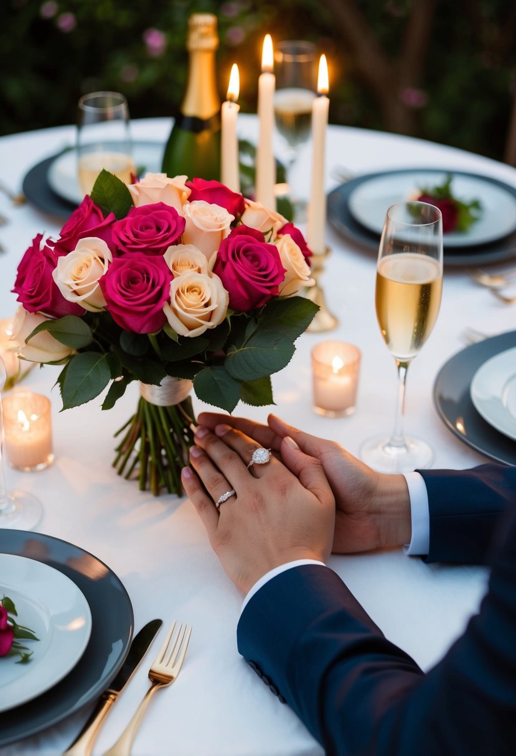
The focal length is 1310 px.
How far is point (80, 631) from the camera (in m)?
0.946
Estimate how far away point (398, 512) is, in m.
1.056
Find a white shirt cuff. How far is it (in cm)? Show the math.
Position in the image: (417, 515)
Endpoints: (416, 472), (419, 556)
Size in pixels = √((419 − 416)² + (556 − 472)²) = 84 px
Physical size ≈ 6.7 cm
Depth = focal length × physical size / size in pixels = 1310 × 6.7 / 84 = 104.5 cm
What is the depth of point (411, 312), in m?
1.112
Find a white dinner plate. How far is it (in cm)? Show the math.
Position in the image: (70, 168)
Endpoints: (48, 182), (162, 152)
Size in pixels = √((162 − 48)² + (182 − 152)²) = 118 px
Physical size ≈ 14.5 cm
Depth = focal length × physical size / size in pixels = 1310 × 14.5 / 118 = 161.0 cm
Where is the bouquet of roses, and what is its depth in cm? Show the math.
Position in the image: (165, 307)
Endpoints: (27, 359), (299, 232)
Size in pixels = √((299 − 27)² + (359 − 232)²) = 300 px
Physical size ≈ 23.4 cm
Depth = focal length × physical size / size in pixels = 1310 × 23.4 / 300 = 102.2 cm
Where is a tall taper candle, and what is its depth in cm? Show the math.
Position in the image: (318, 164)
Endpoints: (315, 253), (323, 55)
Size in pixels = √((323 − 315)² + (253 − 55)²) = 198 px
Physical size ≈ 19.3 cm
Depth = focal length × physical size / size in pixels = 1310 × 19.3 / 198 = 127.7 cm
